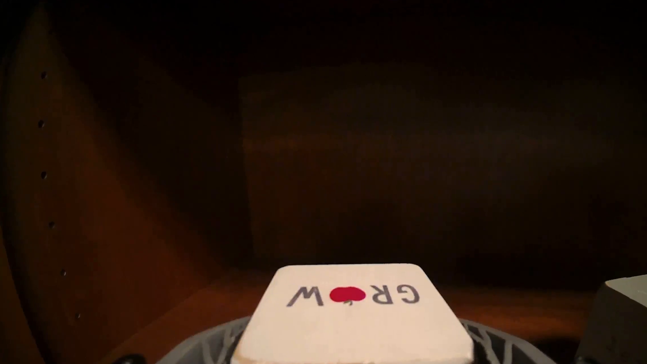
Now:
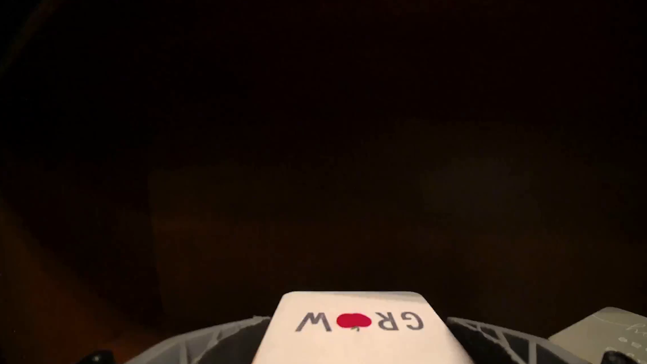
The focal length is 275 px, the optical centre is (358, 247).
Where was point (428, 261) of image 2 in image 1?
[588, 174]
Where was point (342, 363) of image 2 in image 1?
moved
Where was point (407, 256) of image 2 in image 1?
[568, 168]
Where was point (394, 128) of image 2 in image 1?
[554, 32]
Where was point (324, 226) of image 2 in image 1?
[477, 134]
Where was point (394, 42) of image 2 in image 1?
out of view
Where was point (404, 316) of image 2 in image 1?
moved
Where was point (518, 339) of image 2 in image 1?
on the gripper
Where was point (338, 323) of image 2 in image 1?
moved
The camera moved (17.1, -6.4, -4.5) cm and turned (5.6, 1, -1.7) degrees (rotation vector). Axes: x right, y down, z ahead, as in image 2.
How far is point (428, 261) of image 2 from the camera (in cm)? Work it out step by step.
Same point in image 1: (588, 174)
Lens distortion: too large to triangulate
Estimated depth ≈ 33.3 cm
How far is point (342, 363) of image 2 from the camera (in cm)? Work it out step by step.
Same point in image 1: it moved, so can't triangulate
Estimated depth ≈ 8.6 cm
